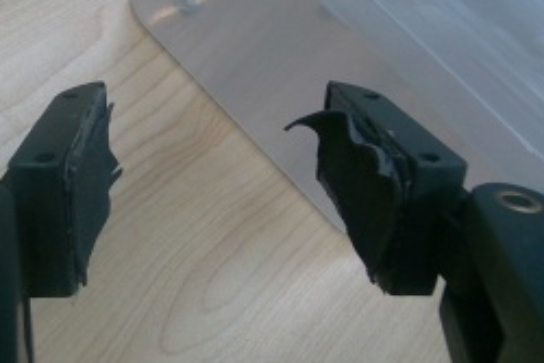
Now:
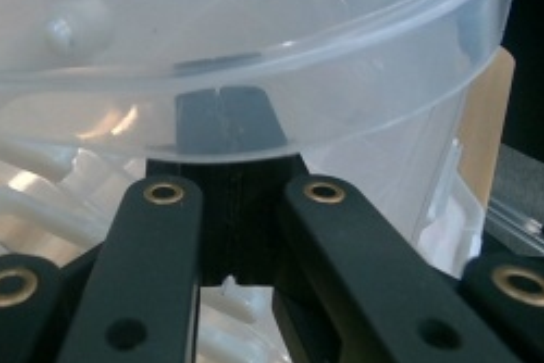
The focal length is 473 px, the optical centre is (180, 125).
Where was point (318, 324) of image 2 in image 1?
on the gripper
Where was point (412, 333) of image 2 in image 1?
on the gripper
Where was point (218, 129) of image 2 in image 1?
moved
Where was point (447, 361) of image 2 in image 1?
on the gripper
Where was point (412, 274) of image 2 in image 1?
on the gripper
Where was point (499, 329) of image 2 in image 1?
on the gripper
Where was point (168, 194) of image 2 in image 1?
on the gripper
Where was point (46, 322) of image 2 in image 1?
on the gripper
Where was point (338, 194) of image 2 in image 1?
on the gripper
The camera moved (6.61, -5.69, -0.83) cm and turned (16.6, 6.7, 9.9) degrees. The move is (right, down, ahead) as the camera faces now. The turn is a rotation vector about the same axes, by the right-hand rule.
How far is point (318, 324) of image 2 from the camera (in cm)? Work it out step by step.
Match in image 1: it moves with the camera, so can't triangulate
Depth by eye ≈ 7.2 cm
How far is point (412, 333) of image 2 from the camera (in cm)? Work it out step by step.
Match in image 1: it moves with the camera, so can't triangulate
Depth by eye ≈ 5.0 cm
